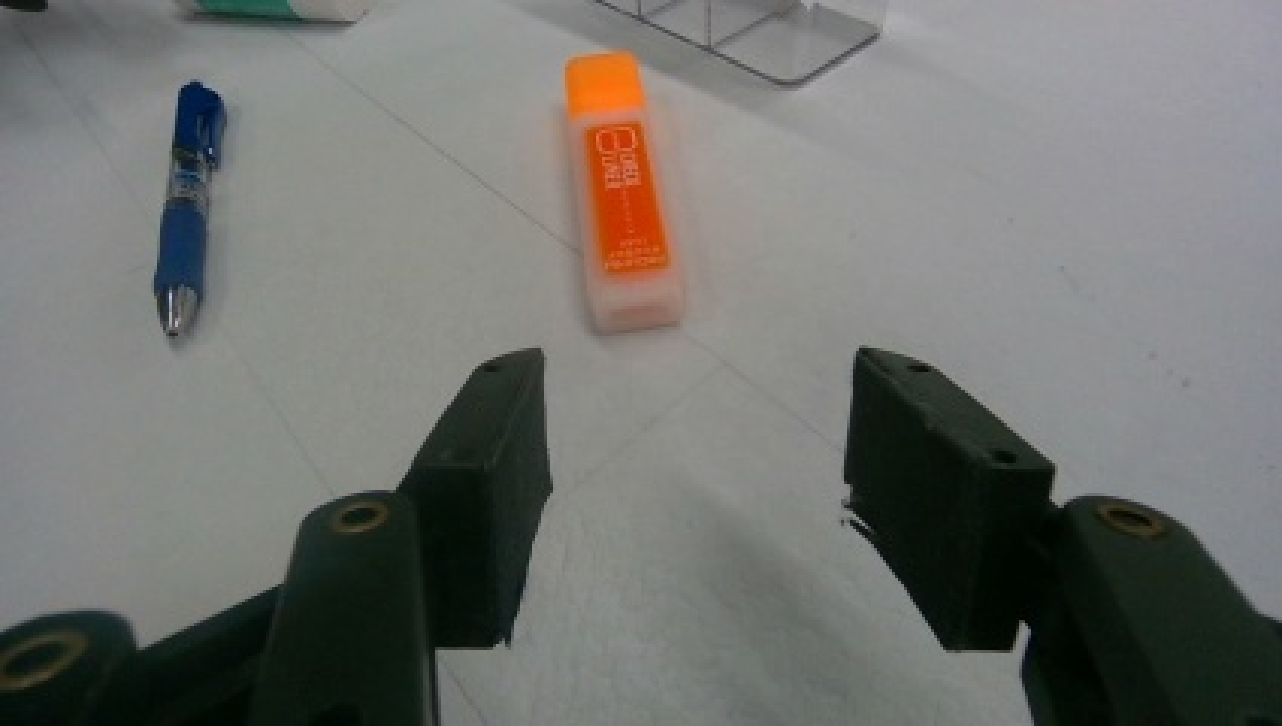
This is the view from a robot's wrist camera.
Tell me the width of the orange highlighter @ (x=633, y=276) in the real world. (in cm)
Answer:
2.3cm
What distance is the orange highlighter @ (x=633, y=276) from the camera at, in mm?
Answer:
170mm
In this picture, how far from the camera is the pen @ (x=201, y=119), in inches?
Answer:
9.8in
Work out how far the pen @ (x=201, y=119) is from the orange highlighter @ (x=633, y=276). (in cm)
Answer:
19.7cm
